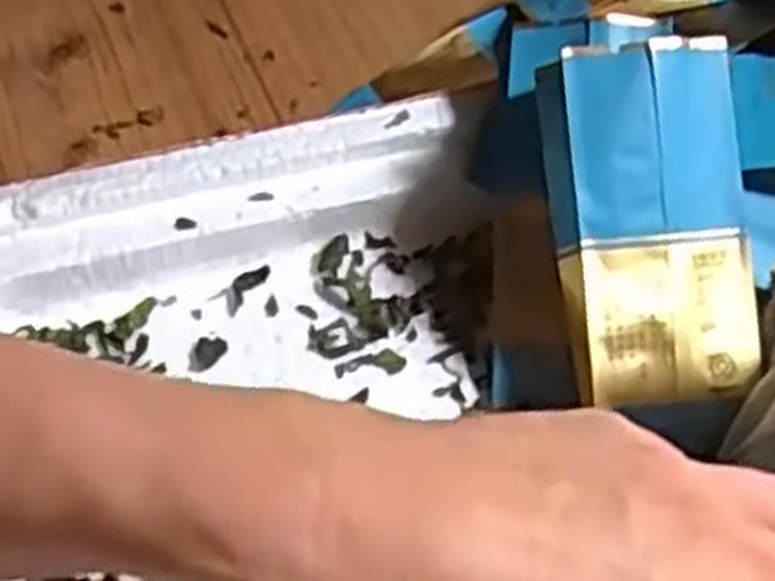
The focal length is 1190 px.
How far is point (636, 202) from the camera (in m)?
0.36
